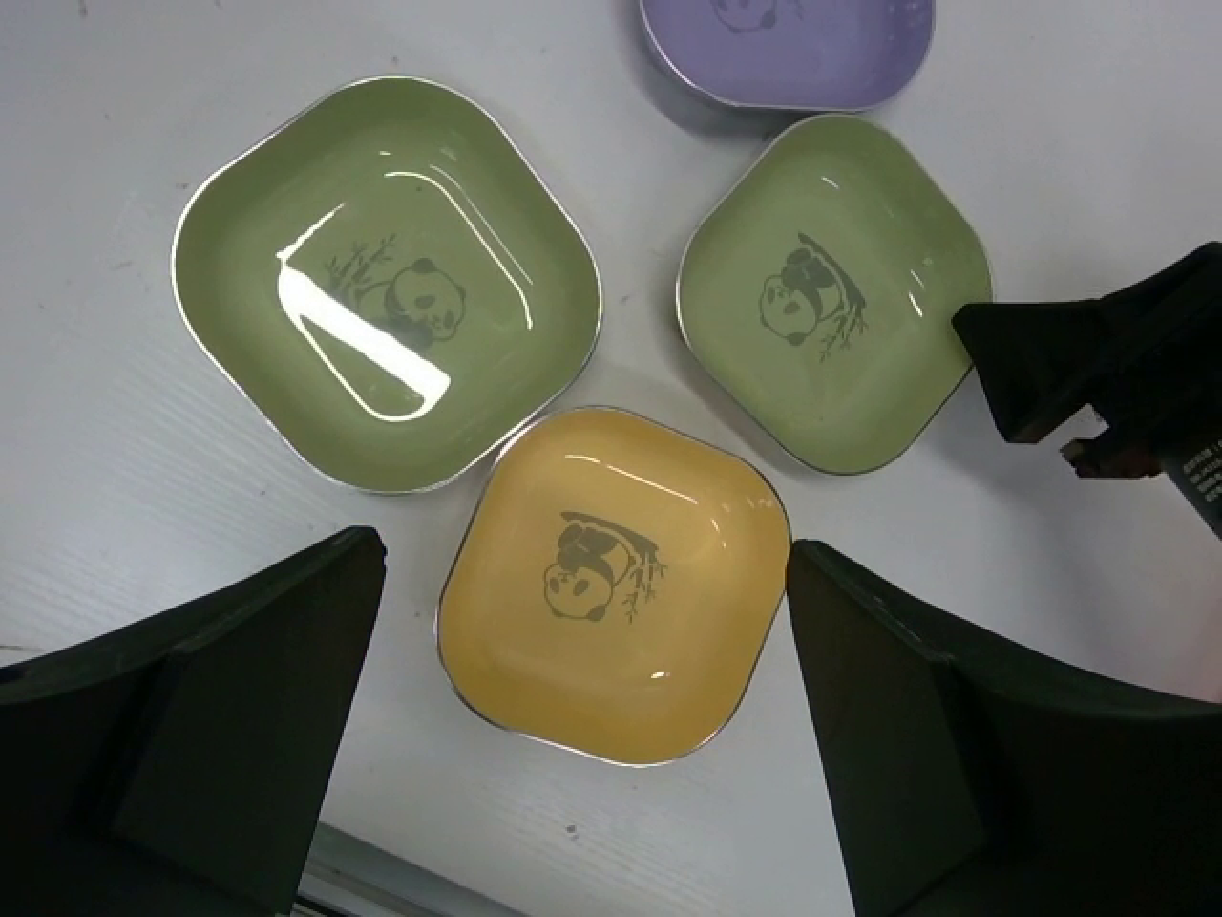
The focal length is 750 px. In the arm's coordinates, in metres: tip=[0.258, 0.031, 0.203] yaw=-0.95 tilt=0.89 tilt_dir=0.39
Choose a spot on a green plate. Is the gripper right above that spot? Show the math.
Green plate: at (388, 281)
Where the gripper would land: (489, 498)
Gap right in the image ~ -0.040 m
Gap up in the image ~ 0.090 m
Image right, in the arm's axes = (cos(yaw), sin(yaw)) = (cos(-0.95), sin(-0.95)) = (0.582, -0.813)
Image up, in the arm's axes = (-sin(yaw), cos(yaw)) = (0.813, 0.582)
Move = gap right * image right + gap up * image up = -0.040 * (0.582, -0.813) + 0.090 * (0.813, 0.582) = (0.050, 0.085) m
Goal = tip + move = (0.258, 0.031) + (0.050, 0.085) = (0.308, 0.116) m
Length of the move = sqrt(0.050**2 + 0.085**2) = 0.099 m
Lined up (within 0.02 m)? 0.099 >= 0.02, so no
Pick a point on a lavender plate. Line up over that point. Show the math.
Lavender plate: at (804, 56)
Where the gripper would land: (489, 498)
Gap right in the image ~ 0.152 m
Gap up in the image ~ 0.211 m
Image right, in the arm's axes = (cos(yaw), sin(yaw)) = (cos(-0.95), sin(-0.95)) = (0.582, -0.813)
Image up, in the arm's axes = (-sin(yaw), cos(yaw)) = (0.813, 0.582)
Move = gap right * image right + gap up * image up = 0.152 * (0.582, -0.813) + 0.211 * (0.813, 0.582) = (0.260, -0.001) m
Goal = tip + move = (0.258, 0.031) + (0.260, -0.001) = (0.518, 0.030) m
Length of the move = sqrt(0.260**2 + (-0.001)**2) = 0.260 m
Lined up before the move (within 0.02 m)? 0.260 >= 0.02, so no
